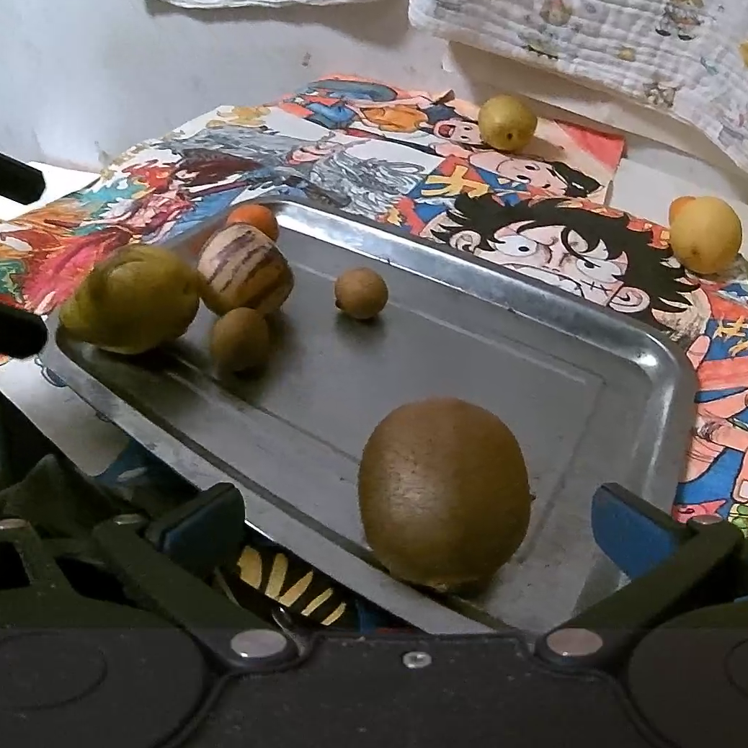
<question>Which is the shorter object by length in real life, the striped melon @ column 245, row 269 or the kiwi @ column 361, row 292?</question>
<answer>The kiwi</answer>
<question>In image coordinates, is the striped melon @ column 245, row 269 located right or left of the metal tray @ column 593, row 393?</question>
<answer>Left</answer>
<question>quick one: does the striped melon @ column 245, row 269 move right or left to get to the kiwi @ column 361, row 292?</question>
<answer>Right</answer>
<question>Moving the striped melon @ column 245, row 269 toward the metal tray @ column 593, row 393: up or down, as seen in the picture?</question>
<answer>Down</answer>
